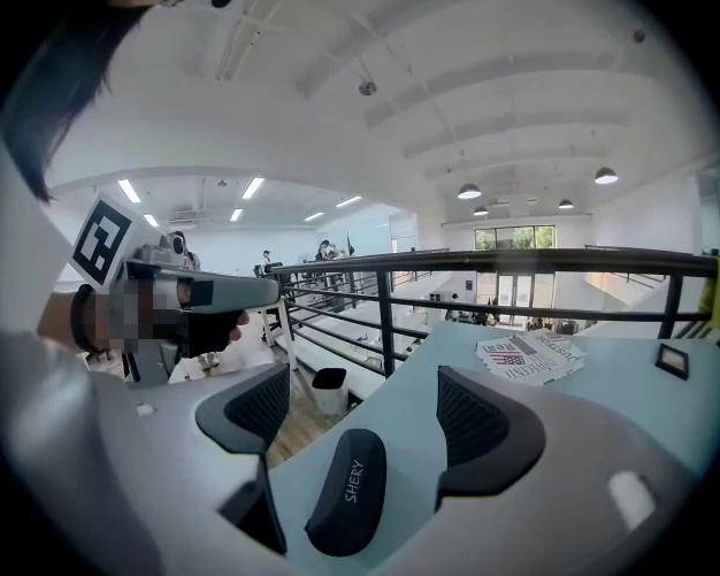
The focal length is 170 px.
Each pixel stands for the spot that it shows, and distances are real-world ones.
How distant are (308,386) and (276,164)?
2.470 meters

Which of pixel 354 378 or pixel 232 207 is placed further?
pixel 232 207

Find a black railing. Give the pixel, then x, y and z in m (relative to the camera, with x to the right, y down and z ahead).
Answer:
[508,262], at (0.537, -0.088, 0.505)

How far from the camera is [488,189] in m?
4.129

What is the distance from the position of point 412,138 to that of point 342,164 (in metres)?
1.970

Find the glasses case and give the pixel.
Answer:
[350, 492]

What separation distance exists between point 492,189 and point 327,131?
16.376 feet

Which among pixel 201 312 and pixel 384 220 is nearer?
pixel 201 312

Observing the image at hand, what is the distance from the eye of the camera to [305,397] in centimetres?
123.0

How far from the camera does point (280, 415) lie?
7.0cm

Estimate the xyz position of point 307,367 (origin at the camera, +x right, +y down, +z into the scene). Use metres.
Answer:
(-0.525, 0.800, 1.619)

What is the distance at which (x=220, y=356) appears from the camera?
1.796m

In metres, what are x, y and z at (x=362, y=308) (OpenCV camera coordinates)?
(0.047, 0.343, 2.845)

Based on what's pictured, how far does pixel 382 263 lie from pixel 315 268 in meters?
0.630

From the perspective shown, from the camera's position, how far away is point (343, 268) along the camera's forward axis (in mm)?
1087

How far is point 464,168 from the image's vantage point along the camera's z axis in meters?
3.659

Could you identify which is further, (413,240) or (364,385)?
(413,240)

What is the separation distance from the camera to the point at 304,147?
1951 millimetres

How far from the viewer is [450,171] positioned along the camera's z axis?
391.3cm
